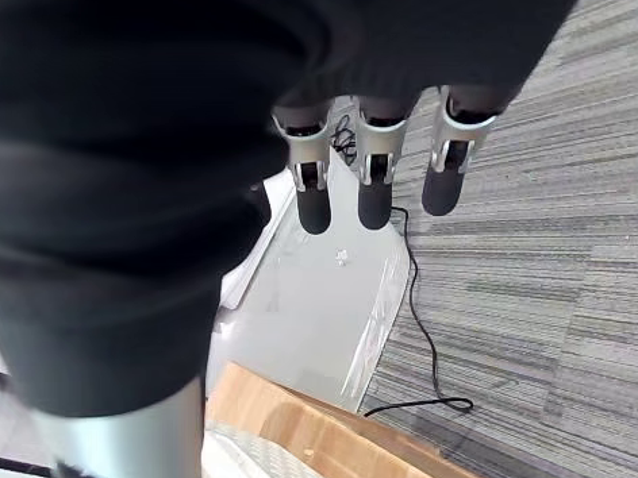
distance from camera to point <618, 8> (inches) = 40
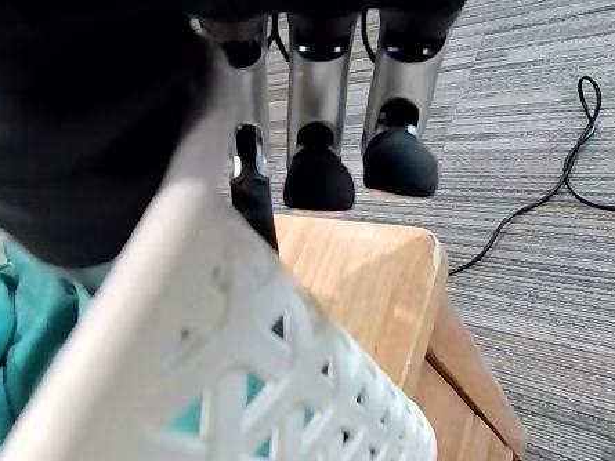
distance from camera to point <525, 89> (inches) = 32
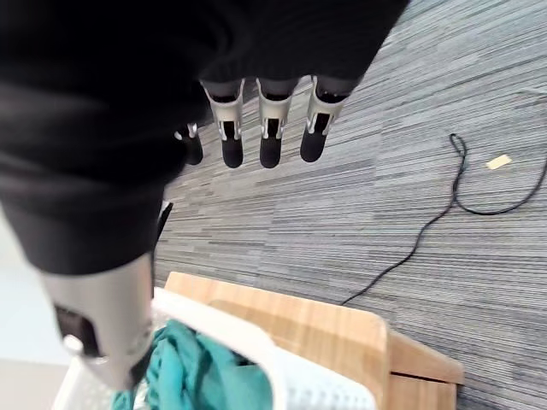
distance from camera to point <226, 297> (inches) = 15
